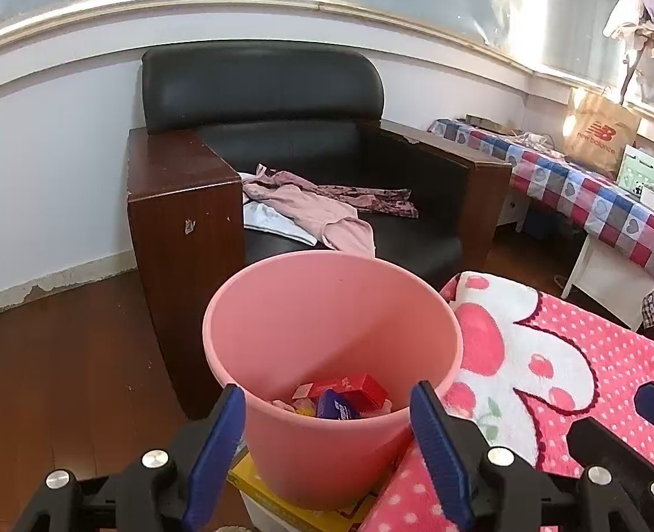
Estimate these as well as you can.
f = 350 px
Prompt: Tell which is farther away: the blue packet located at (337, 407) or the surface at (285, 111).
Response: the surface at (285, 111)

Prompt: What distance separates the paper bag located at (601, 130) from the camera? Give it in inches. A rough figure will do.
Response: 47 in

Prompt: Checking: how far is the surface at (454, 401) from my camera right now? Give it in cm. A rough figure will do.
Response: 25 cm

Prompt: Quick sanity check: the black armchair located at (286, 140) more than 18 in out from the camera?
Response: yes

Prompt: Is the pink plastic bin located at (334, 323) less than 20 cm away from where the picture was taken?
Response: no

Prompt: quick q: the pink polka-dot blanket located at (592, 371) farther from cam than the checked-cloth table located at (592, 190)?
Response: no

